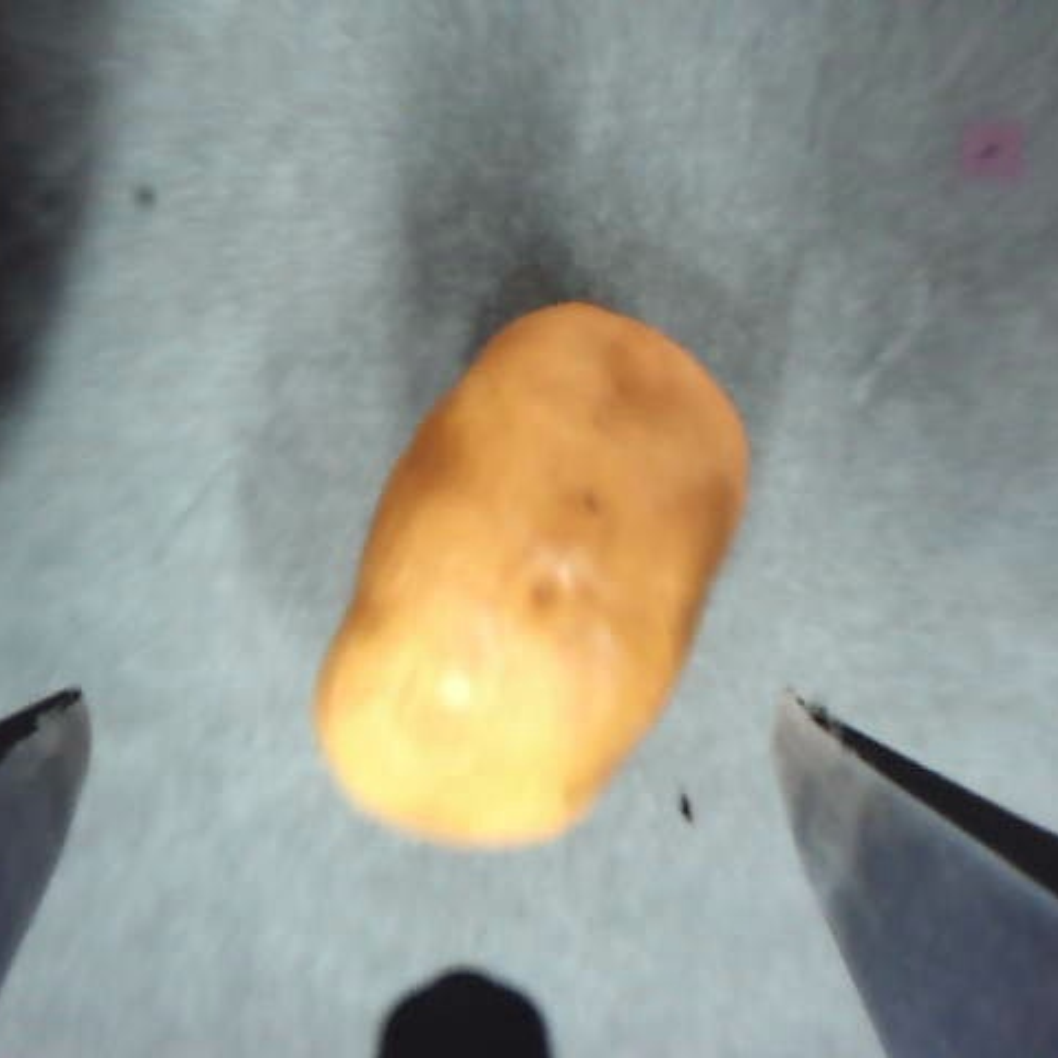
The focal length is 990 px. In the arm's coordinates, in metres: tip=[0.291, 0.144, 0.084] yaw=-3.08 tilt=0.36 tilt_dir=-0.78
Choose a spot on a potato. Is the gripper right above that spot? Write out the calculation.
Potato: pixel (536, 580)
Where the gripper would land: (477, 685)
Gap right in the picture: about 0.009 m
Gap up in the picture: about 0.015 m
Picture right, in the arm's axes = (cos(yaw), sin(yaw)) = (cos(-3.08), sin(-3.08)) = (-0.998, -0.062)
Picture up, in the arm's axes = (-sin(yaw), cos(yaw)) = (0.062, -0.998)
Move = gap right * picture right + gap up * picture up = 0.009 * (-0.998, -0.062) + 0.015 * (0.062, -0.998) = (-0.008, -0.016) m
Target = tip + move = (0.291, 0.144) + (-0.008, -0.016) = (0.283, 0.128) m
Length of the move = sqrt((-0.008)^2 + (-0.016)^2) = 0.018 m
Lined up (within 0.02 m)? 0.018 < 0.02, so yes
